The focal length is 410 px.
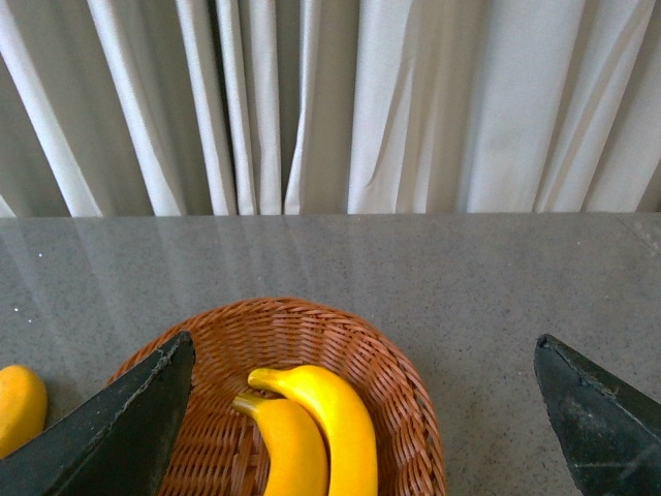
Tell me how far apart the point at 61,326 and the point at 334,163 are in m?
0.41

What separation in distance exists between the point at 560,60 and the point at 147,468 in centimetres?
58.4

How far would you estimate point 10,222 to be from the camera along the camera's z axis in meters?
0.65

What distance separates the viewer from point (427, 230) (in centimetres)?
60.5

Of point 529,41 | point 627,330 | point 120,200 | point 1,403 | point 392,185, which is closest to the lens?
point 1,403

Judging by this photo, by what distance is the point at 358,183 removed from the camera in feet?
2.00

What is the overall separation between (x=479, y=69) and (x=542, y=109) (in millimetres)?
96

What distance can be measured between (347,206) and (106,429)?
606 millimetres

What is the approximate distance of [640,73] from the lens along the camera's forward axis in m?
0.52

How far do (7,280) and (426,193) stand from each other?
1.902ft

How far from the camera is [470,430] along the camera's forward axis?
1.097 feet

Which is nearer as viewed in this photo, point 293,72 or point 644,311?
point 644,311

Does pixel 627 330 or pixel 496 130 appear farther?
pixel 496 130

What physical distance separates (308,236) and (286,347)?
25.4 cm

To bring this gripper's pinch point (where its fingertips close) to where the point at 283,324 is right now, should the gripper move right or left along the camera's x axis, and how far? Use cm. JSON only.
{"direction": "left", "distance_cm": 5.0}

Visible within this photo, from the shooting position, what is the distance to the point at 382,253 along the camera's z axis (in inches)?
21.94

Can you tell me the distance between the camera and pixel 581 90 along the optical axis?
51.9 cm

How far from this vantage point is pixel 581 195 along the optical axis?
614 millimetres

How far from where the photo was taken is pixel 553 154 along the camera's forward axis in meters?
0.58

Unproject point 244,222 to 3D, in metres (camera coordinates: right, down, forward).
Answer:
(-0.135, -0.047, 0.640)

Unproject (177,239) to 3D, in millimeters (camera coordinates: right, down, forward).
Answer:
(-225, -20, 600)

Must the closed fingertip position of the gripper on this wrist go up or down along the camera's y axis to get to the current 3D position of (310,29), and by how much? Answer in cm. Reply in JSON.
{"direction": "up", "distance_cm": 29.4}

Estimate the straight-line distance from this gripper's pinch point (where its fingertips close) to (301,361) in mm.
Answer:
285

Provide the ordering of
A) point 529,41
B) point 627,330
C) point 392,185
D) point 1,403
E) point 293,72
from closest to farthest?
1. point 1,403
2. point 627,330
3. point 529,41
4. point 293,72
5. point 392,185

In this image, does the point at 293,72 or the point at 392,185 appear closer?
the point at 293,72

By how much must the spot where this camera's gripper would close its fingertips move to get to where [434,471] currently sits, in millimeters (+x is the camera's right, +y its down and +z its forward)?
(53, 106, 140)

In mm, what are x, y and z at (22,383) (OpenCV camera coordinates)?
(-259, 110, 342)
